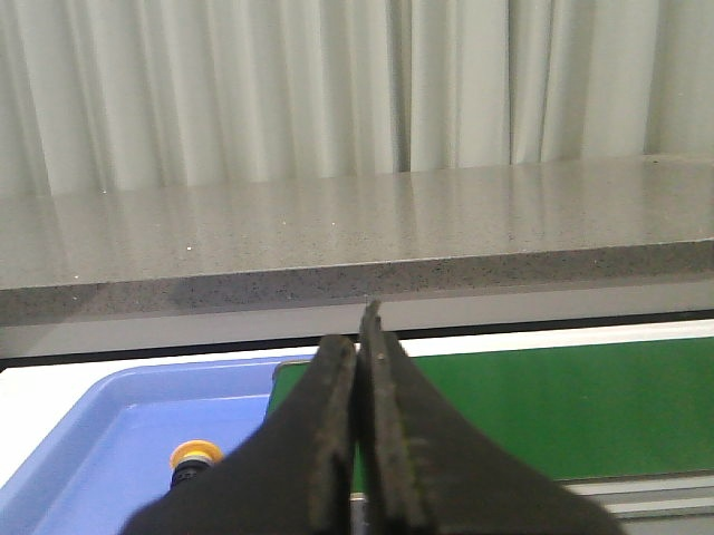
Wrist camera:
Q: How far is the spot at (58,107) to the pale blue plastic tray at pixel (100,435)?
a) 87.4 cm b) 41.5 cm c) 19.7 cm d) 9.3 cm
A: a
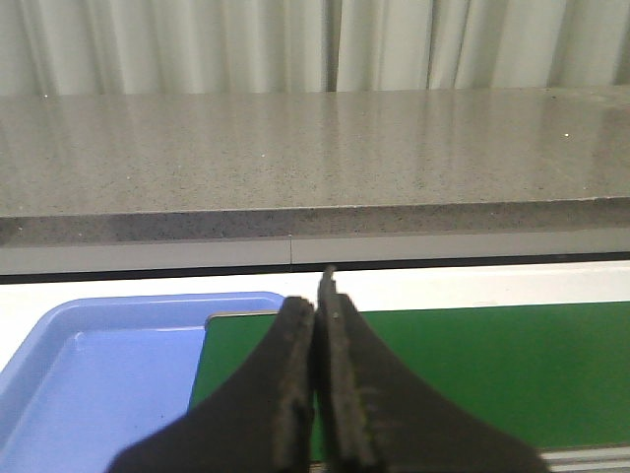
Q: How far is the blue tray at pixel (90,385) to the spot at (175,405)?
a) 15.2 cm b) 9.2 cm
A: b
